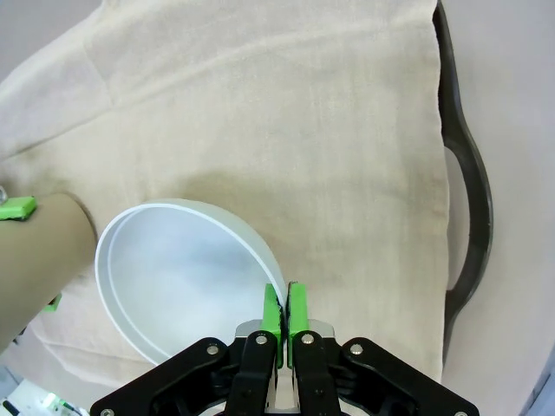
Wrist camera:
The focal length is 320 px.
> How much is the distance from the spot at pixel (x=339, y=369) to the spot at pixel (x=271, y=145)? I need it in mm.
124 mm.
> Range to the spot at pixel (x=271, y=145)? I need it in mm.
177 mm.
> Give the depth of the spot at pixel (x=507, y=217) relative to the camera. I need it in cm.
14.6 cm.
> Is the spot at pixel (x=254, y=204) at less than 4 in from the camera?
No.
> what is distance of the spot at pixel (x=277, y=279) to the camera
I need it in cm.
14.1 cm.
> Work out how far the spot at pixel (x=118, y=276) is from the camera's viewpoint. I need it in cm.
17.9 cm.
